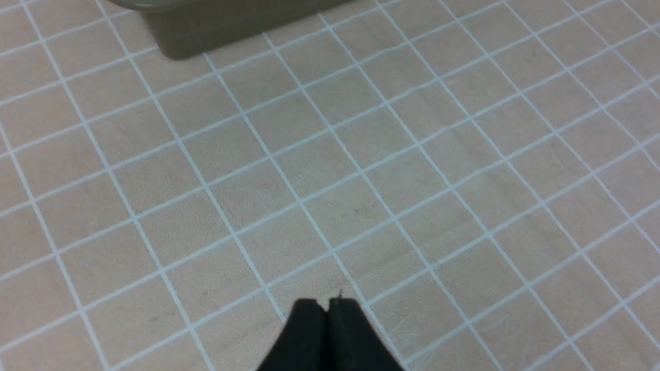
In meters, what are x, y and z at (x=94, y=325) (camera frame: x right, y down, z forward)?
(-0.132, 0.079, 0.315)

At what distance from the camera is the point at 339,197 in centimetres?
37.3

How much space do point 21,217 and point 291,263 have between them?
0.540ft

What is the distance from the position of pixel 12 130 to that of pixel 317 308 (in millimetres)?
335

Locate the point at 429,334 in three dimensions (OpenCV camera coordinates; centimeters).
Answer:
(5.9, 8.8, 33.7)

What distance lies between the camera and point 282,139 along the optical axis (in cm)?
39.0

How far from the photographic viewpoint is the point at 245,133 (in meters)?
0.389

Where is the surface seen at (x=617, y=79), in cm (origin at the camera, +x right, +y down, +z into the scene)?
(22.4, -8.3, 45.6)

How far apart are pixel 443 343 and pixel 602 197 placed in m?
0.161

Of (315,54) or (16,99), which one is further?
(315,54)

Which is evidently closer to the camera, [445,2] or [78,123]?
[78,123]

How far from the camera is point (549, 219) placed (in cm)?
38.6

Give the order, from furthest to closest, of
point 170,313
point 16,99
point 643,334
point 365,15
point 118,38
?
point 365,15
point 118,38
point 16,99
point 643,334
point 170,313

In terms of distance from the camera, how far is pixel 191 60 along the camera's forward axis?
0.413 metres

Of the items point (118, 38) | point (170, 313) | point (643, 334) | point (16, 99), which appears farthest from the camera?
point (118, 38)

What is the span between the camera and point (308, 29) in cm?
44.1

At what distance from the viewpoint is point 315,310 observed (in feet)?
0.352

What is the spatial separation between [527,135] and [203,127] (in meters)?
0.231

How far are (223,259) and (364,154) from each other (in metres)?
0.121

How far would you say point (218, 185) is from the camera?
1.204 feet

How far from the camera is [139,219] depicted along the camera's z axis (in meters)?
0.349

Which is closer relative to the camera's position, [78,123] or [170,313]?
[170,313]

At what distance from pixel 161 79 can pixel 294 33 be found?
10.6 centimetres
